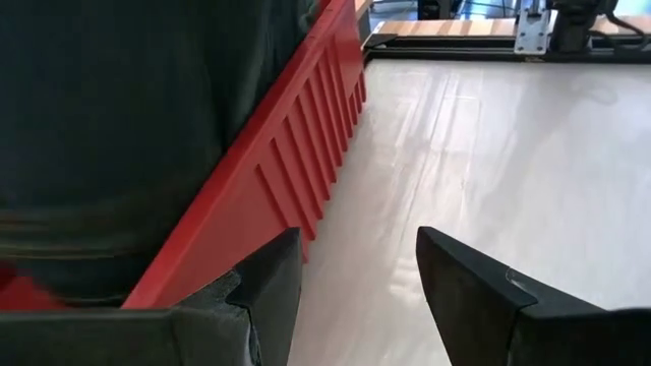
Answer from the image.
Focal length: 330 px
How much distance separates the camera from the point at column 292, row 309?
The point at column 292, row 309 lies at roughly 89 millimetres from the camera.
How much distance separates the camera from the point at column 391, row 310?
The point at column 391, row 310 lies at roughly 367 millimetres from the camera.
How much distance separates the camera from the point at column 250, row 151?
The point at column 250, row 151 lies at roughly 246 millimetres from the camera.
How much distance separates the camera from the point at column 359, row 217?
The point at column 359, row 217 lies at roughly 470 millimetres from the camera.
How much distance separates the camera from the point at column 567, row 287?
The point at column 567, row 287 lies at roughly 343 millimetres from the camera.
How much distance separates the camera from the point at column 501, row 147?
The point at column 501, row 147 lies at roughly 499 millimetres from the camera.
